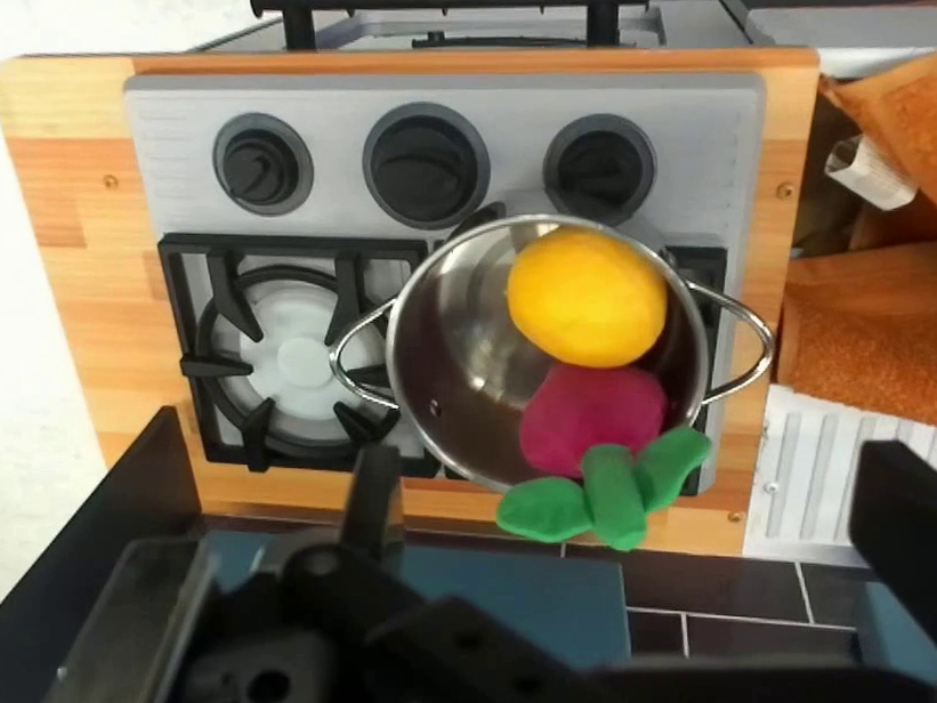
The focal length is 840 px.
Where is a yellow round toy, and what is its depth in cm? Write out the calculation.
Pixel: (584, 290)
Opposite edges: (511, 268), (661, 330)
Size in the image = sqrt((661 - 511)**2 + (330 - 268)**2) = 162 px
Actual size ~ 6.2 cm
Distance = focal length * actual size / size in the image = 840 * 6.2 / 162 = 32.1 cm
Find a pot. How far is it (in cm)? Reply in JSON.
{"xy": [468, 370], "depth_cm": 38.7}
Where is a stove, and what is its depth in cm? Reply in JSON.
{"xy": [316, 172], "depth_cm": 38.2}
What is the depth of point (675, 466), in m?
0.303
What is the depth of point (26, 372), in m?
1.299
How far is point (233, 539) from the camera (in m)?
0.496
